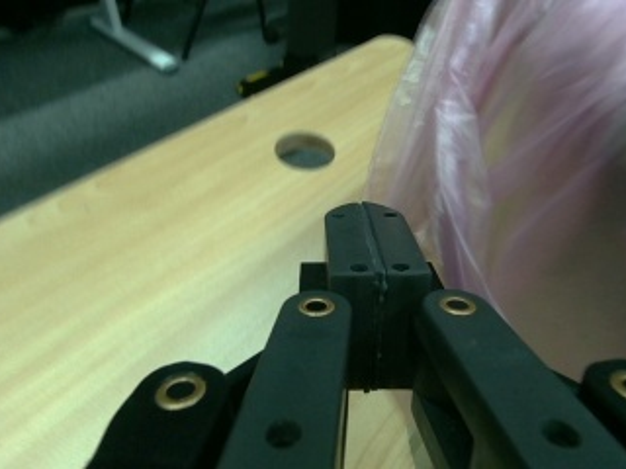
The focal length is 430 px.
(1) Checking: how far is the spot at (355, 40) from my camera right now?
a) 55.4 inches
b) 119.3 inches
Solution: a
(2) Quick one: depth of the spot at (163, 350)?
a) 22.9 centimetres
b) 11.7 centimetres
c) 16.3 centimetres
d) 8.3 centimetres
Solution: a
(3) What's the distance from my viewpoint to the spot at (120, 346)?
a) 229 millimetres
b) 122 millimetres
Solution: a
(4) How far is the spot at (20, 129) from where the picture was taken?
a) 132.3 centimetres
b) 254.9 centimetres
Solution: a
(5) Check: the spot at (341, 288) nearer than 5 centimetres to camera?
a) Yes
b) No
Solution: b
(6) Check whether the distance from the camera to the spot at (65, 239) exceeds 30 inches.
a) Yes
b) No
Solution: b
